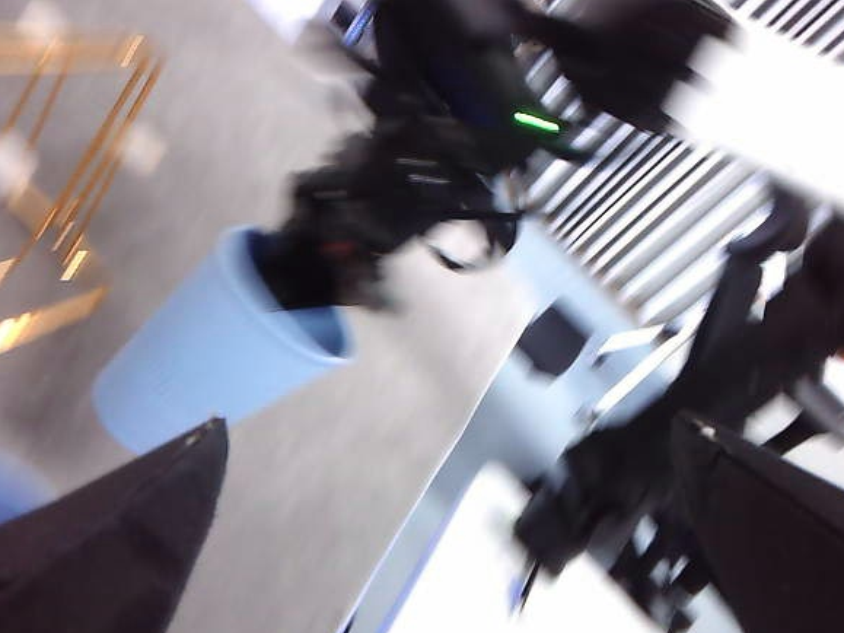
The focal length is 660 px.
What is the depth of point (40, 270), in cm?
46.6
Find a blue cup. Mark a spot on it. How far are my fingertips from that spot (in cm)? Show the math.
Where the fingertips would meet: pixel (450, 436), depth ≈ 13.3 cm
Blue cup: pixel (222, 352), depth ≈ 33.3 cm
Ahead = object depth − fingertip depth = 33.3 − 13.3 = 20.0 cm
Right of the fingertips ≈ -11.5 cm
Down from the fingertips ≈ -0.2 cm
Straight-line distance = √(ahead² + right² + down²) = √(20.0² + (-11.5)² + (-0.2)²) = 23.1 cm
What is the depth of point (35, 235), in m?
0.480
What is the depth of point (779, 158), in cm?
34.7
